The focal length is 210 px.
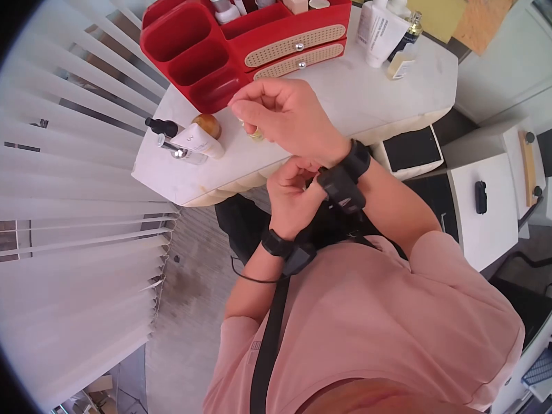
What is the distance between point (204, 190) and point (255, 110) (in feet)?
0.86

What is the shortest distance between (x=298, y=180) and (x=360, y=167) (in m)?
0.11

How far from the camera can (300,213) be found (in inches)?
12.01

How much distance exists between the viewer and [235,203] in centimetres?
65.7

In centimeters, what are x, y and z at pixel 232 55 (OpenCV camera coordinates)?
(-8.2, -25.8, 29.0)

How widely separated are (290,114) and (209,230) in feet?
3.46

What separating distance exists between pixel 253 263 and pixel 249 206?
279 mm

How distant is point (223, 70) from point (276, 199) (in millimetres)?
271

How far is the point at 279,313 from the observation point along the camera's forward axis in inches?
11.93

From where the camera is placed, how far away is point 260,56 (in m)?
0.30

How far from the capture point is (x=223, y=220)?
699mm

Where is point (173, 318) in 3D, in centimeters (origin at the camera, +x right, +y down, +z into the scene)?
(-69.3, 72.5, 114.1)

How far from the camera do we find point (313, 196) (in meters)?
0.29

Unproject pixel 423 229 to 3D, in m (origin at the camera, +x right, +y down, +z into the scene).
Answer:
(0.238, 0.037, 0.280)

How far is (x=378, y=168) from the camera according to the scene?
27.3cm

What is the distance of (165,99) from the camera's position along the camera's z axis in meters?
0.45

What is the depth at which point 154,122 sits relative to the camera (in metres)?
0.31
